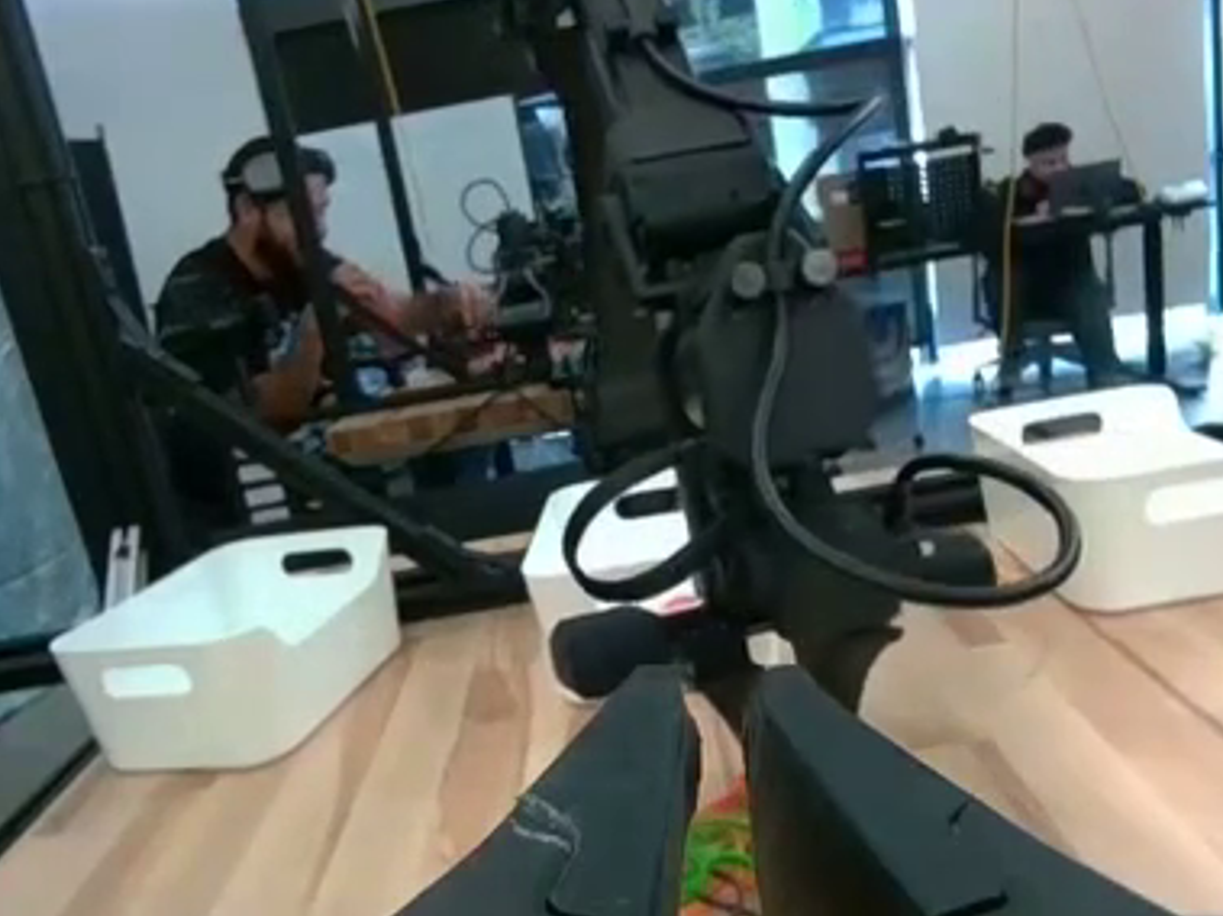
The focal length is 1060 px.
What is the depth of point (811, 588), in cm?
36.9
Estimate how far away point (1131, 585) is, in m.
0.575
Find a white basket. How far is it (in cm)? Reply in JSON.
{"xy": [217, 666], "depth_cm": 56.8}
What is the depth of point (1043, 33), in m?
3.775
